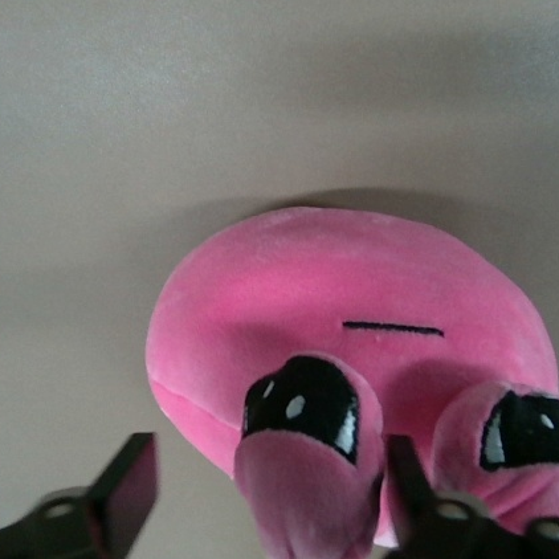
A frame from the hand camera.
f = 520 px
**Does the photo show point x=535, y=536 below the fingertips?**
yes

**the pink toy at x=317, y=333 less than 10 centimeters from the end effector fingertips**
yes

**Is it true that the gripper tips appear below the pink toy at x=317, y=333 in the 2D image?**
yes

